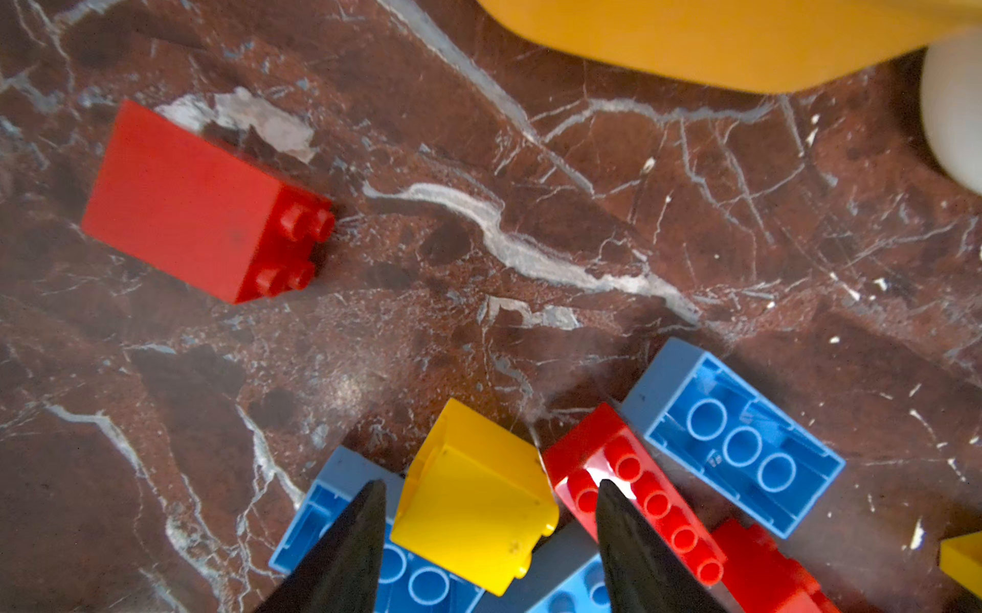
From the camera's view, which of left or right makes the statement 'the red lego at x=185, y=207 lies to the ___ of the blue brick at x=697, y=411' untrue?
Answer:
Right
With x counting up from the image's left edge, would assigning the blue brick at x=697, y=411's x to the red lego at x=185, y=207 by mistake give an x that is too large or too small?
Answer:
Too large
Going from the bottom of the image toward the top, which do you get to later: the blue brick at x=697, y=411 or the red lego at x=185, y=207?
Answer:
The red lego
